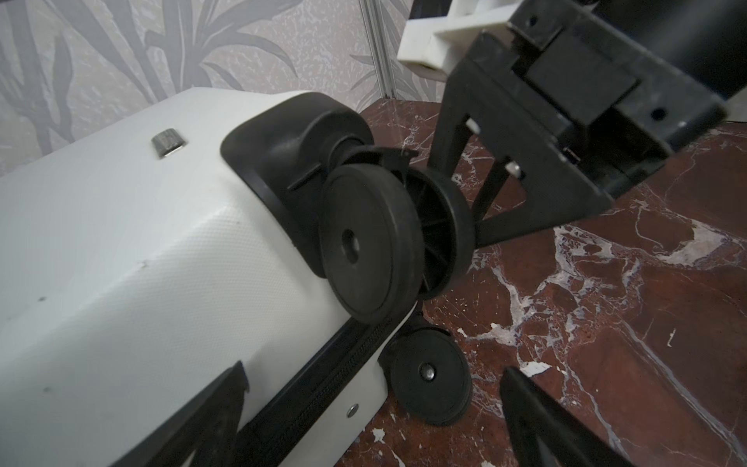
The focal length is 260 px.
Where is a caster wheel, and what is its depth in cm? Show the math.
Pixel: (429, 370)
Endpoints: (395, 395), (467, 362)
Apparent size = sqrt((467 - 395)**2 + (395 - 362)**2) = 79 px
Physical size ~ 5.7 cm
Distance from the camera = focal length * physical size / apparent size = 260 * 5.7 / 79 = 18.8 cm
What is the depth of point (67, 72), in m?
0.38
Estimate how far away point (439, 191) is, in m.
0.10
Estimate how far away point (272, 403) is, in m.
0.12
